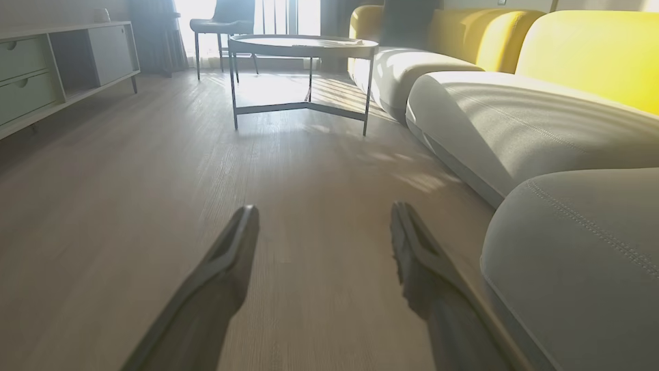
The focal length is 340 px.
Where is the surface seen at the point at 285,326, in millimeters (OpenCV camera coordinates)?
(-87, 274, 661)

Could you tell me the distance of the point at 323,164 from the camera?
1275 millimetres

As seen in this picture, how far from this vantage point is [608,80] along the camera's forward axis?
1.142 metres

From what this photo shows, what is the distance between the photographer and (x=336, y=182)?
1156mm

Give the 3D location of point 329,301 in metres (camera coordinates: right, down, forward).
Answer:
(0.000, 0.244, 0.716)

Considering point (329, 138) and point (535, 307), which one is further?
point (329, 138)

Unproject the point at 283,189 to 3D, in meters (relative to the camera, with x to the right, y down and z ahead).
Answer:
(-0.151, 0.011, 1.103)

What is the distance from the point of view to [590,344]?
432mm

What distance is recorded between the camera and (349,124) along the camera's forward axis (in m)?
1.674

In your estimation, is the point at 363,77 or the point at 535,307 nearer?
the point at 535,307

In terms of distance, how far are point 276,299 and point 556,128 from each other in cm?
79.9

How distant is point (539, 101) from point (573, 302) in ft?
2.413

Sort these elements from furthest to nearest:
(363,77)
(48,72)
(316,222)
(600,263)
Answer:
(363,77)
(48,72)
(316,222)
(600,263)

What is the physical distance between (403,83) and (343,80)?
2.945 ft

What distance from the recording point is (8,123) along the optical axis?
1.180 m

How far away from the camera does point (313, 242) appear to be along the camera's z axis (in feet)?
2.881

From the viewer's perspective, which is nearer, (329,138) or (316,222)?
(316,222)

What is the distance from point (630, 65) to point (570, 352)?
3.675ft

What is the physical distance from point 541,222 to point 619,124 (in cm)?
55.2

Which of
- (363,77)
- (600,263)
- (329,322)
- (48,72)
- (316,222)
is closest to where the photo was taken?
(600,263)

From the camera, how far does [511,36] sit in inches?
61.52

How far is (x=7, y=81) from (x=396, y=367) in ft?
5.208

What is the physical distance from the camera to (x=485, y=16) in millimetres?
1756
